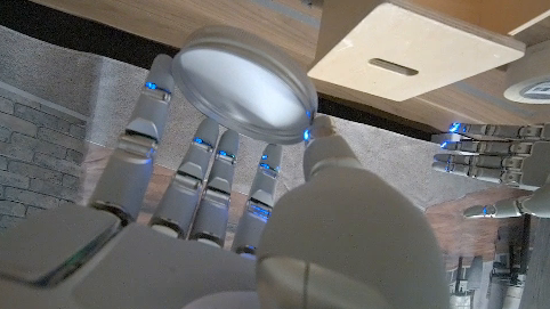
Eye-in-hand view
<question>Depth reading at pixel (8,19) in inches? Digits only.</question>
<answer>17.7</answer>
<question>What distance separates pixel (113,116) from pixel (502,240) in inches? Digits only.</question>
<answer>48.5</answer>
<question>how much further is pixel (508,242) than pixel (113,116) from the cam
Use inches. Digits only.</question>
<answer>17.8</answer>
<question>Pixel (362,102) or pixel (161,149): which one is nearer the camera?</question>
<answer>pixel (161,149)</answer>
